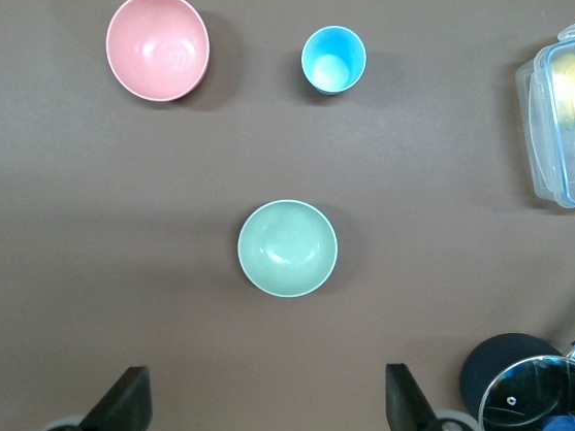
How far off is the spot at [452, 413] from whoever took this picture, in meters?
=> 0.58
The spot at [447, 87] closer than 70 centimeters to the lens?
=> yes
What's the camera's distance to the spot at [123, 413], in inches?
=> 5
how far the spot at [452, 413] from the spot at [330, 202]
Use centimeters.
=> 36
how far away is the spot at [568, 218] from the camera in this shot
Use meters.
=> 0.56
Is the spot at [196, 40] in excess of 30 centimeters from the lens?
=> yes
